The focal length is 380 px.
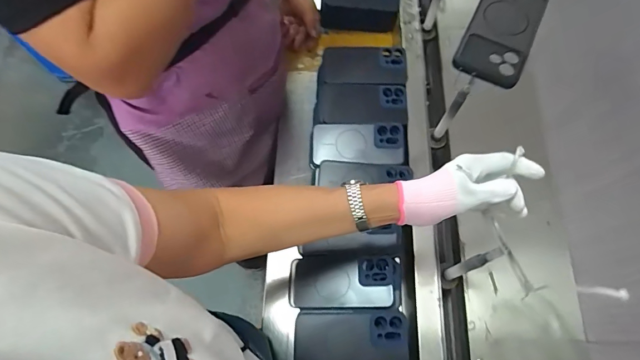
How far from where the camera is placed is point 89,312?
20.8cm

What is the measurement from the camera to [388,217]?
40.8 cm

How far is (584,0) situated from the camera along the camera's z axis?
546 mm

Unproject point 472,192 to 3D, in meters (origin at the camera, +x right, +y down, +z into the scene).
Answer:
(0.159, 0.013, 0.382)

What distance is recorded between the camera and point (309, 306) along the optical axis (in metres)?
0.559

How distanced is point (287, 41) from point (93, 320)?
2.550 feet

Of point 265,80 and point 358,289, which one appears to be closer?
point 358,289

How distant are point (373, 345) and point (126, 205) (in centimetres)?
38.6

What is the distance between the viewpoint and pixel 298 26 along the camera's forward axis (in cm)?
85.7

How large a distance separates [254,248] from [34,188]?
0.205 m

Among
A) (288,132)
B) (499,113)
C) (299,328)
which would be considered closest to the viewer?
(299,328)

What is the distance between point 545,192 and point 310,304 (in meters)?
0.460

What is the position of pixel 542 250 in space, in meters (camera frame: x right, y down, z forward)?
(0.390, 0.123, 0.631)

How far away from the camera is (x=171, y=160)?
695mm

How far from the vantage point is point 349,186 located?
1.340 ft

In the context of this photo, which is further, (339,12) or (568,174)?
(339,12)

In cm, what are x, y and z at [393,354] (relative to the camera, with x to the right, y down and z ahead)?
(10.2, 24.2, 50.7)

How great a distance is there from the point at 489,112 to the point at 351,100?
0.863 ft

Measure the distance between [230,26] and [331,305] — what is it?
0.440 meters

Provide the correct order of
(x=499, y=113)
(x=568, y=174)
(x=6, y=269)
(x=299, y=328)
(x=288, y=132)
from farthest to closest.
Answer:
(x=288, y=132) > (x=499, y=113) > (x=568, y=174) > (x=299, y=328) > (x=6, y=269)

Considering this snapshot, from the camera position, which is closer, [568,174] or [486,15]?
[486,15]

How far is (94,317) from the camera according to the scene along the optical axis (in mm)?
209

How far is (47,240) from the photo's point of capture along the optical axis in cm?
20.2
